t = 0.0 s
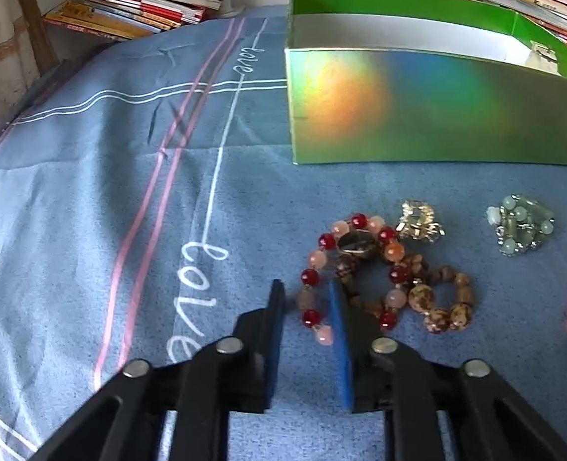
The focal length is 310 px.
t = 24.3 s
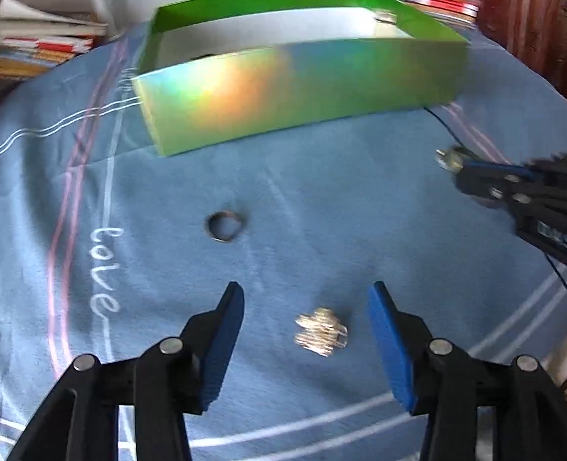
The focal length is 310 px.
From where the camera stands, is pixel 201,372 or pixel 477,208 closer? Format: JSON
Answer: {"result": "pixel 201,372"}
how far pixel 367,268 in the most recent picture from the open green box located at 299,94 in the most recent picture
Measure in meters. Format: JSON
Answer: {"result_m": 0.13}
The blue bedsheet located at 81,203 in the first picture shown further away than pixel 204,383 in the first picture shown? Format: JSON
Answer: {"result": true}
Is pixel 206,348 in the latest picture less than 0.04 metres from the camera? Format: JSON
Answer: {"result": false}
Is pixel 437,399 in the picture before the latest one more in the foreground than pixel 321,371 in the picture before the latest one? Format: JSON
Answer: {"result": true}
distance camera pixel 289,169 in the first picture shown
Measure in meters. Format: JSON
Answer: {"result_m": 0.18}
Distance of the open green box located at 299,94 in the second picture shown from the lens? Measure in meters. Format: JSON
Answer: {"result_m": 0.21}
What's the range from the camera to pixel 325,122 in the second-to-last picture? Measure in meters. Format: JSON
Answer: {"result_m": 0.15}
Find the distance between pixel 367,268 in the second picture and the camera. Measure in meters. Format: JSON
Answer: {"result_m": 0.17}
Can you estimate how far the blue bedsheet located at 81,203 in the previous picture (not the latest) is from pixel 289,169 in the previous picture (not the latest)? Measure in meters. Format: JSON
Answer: {"result_m": 0.15}
